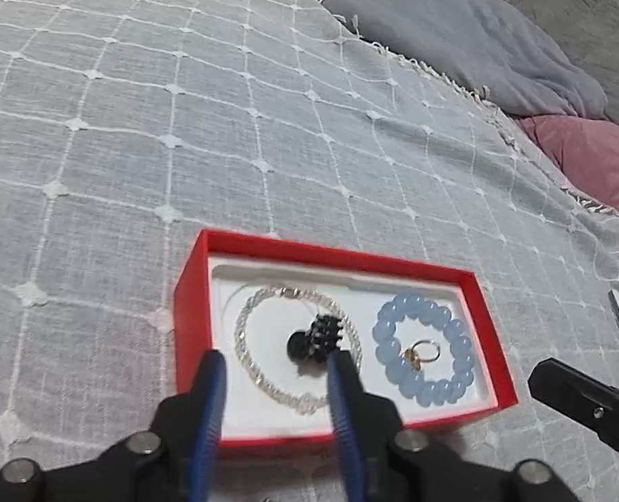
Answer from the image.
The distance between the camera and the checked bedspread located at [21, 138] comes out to 0.22 m.
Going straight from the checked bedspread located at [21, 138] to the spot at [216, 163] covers 0.14 m.
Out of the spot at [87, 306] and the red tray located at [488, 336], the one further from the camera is the red tray located at [488, 336].
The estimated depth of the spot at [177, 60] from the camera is 0.35 m.
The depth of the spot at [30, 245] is 0.19 m.
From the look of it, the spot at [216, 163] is 0.29 m from the camera.
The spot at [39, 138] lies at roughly 0.23 m from the camera.
